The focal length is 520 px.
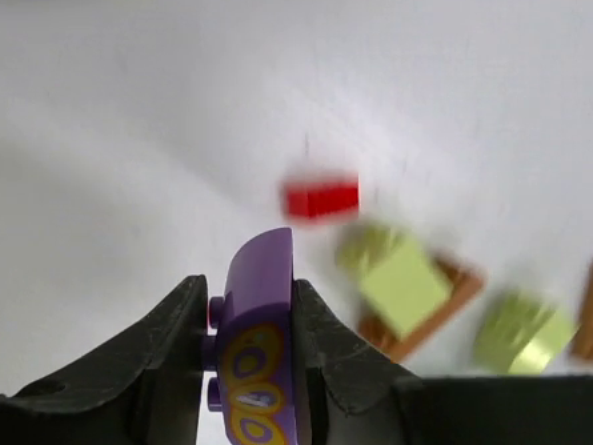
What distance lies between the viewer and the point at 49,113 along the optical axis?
0.213 m

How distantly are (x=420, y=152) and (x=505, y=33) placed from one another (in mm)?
71

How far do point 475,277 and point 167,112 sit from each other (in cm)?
16.1

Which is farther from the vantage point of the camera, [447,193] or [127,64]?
[447,193]

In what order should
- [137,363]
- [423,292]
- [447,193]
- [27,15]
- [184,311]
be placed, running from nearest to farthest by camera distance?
1. [137,363]
2. [184,311]
3. [27,15]
4. [423,292]
5. [447,193]

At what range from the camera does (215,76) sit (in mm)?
229

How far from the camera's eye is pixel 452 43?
0.840ft

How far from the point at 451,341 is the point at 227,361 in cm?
19.7

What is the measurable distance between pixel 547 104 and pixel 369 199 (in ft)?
0.351

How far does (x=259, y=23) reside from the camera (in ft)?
0.752

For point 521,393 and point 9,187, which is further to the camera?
point 9,187

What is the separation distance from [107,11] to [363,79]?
117 millimetres

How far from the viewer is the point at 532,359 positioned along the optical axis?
26.9 cm

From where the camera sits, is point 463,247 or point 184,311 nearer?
point 184,311

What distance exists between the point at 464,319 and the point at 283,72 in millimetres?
165

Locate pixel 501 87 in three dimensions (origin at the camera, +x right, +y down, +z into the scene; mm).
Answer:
(103, -68, 268)

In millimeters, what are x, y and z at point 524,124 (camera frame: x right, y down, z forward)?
(117, -50, 276)

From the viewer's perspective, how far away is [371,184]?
0.851 ft

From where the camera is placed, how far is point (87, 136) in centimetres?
21.9

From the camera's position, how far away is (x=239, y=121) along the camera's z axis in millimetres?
236

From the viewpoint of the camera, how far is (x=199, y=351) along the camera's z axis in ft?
0.405

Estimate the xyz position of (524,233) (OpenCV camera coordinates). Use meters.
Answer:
(0.124, 0.006, 0.290)

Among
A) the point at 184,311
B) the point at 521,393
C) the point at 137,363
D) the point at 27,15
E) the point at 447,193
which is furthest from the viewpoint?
the point at 447,193
